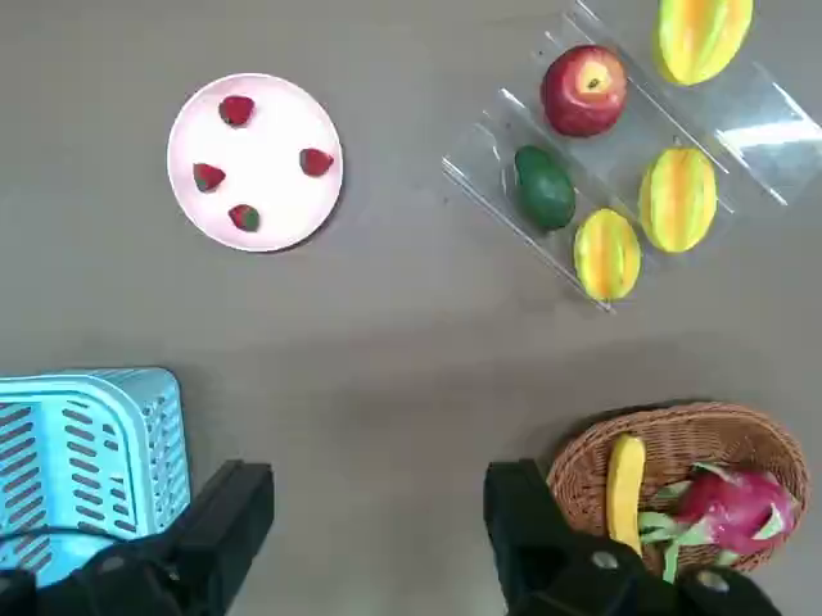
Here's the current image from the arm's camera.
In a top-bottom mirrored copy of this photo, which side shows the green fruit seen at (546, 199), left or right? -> Right.
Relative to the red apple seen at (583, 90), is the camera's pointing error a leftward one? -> Yes.
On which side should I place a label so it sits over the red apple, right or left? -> Right.
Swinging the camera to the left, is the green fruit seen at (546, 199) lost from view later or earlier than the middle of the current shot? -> Earlier.
